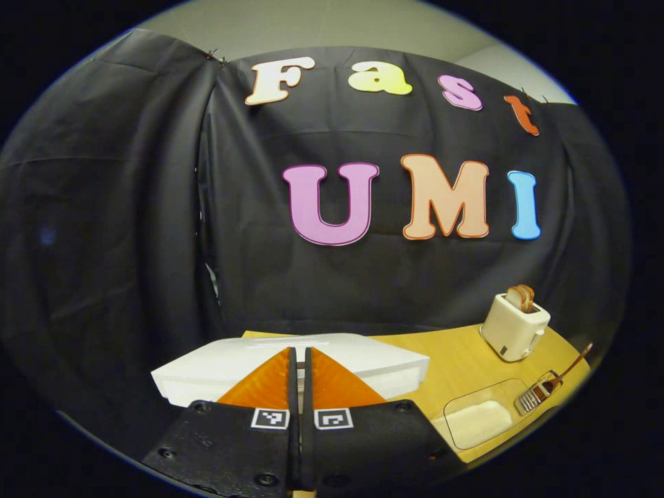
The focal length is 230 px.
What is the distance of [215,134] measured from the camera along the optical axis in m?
0.568

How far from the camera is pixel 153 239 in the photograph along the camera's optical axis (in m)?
0.460

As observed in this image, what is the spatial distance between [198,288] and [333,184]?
1.852ft

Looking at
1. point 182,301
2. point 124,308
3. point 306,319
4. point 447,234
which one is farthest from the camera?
point 306,319

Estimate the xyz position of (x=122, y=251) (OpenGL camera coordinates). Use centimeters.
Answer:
(-49.8, -0.3, -35.2)

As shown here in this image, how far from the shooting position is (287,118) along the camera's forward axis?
0.602m

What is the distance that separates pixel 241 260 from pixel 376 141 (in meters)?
0.596

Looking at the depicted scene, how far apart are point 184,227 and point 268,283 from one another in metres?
0.340

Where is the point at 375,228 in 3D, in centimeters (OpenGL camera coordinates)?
(13.3, 7.0, -65.6)

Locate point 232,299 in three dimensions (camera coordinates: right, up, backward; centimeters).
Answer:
(-33.2, -19.5, -66.9)

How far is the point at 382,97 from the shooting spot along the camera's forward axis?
1.818 ft

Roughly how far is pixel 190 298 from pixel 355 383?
2.140 ft

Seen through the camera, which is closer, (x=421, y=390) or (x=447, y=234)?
(x=421, y=390)

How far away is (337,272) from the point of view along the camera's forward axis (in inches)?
27.35

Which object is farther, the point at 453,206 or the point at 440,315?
the point at 440,315

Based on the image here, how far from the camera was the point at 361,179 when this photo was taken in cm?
62.3

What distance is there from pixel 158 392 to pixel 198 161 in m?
0.873

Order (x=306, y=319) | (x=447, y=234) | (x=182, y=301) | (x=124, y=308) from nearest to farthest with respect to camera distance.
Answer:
(x=124, y=308) < (x=182, y=301) < (x=447, y=234) < (x=306, y=319)

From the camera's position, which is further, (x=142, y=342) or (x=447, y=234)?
(x=447, y=234)

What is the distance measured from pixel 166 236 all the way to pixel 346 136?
634mm

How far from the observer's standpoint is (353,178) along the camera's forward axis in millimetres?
626

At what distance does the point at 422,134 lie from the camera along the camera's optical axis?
0.570 m

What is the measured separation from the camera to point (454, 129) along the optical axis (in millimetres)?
551
